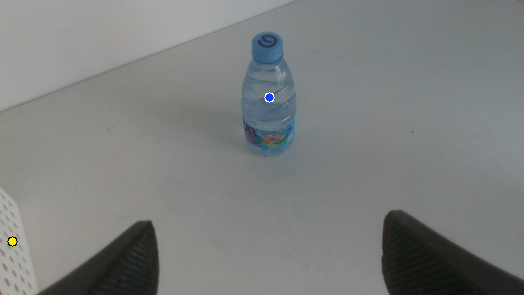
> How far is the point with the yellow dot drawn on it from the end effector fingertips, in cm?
39.0
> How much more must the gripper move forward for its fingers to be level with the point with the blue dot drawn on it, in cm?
29.6
